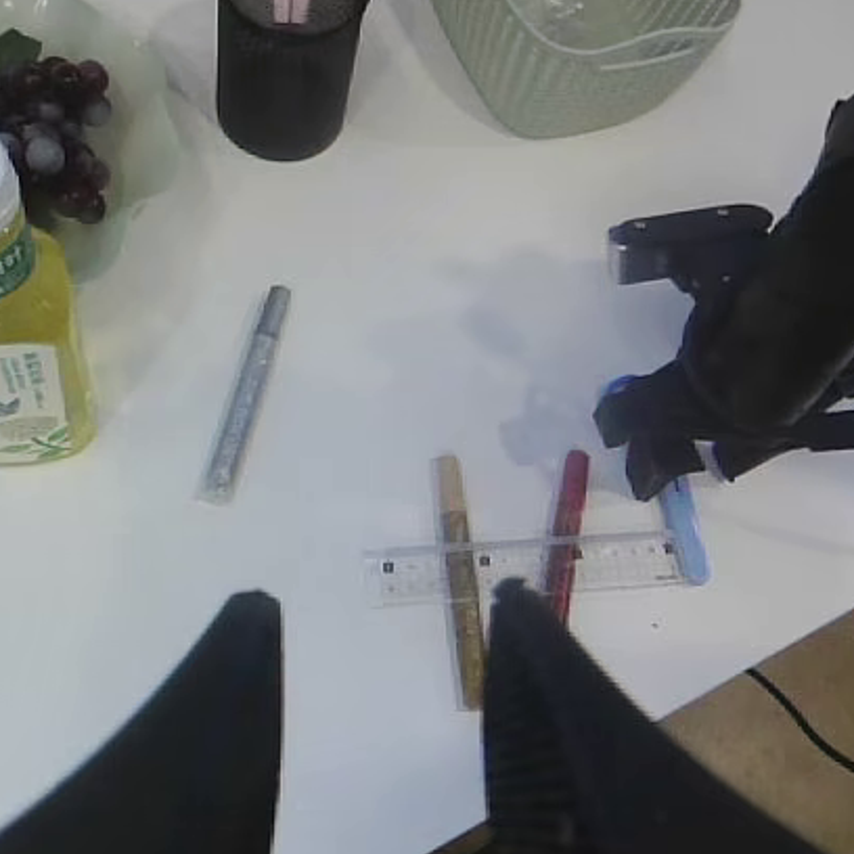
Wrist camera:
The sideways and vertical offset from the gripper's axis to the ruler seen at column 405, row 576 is 1.4 centimeters to the right and 20.1 centimeters down.
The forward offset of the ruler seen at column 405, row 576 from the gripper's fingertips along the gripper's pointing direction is 35.1 centimeters.
